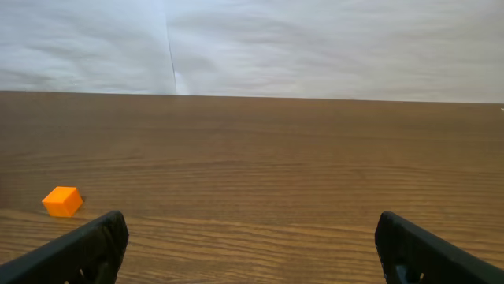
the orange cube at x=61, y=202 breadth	1.7 inches
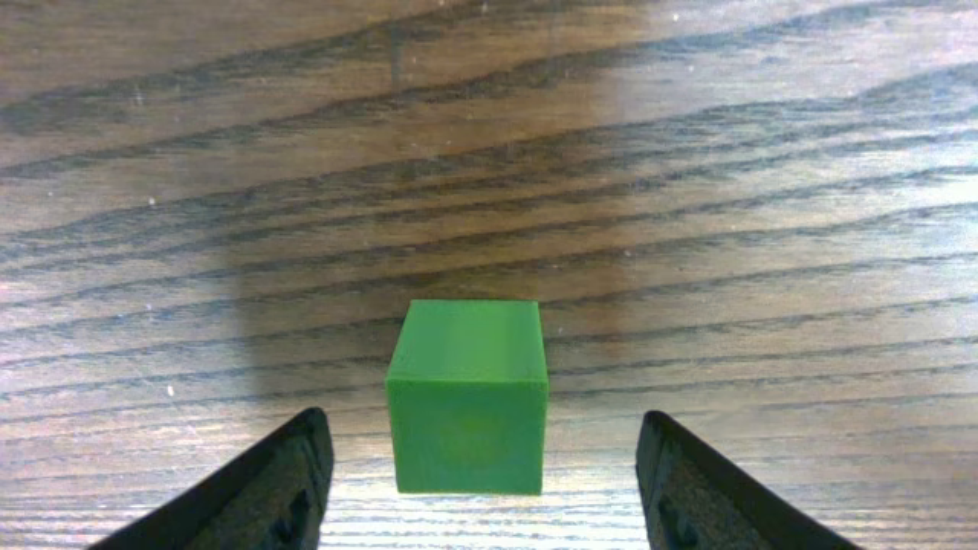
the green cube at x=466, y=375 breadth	1.0 inches
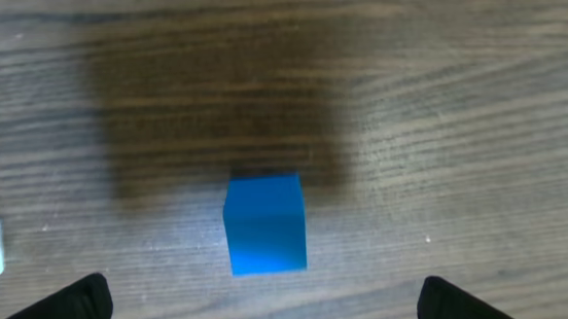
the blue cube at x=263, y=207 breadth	1.0 inches
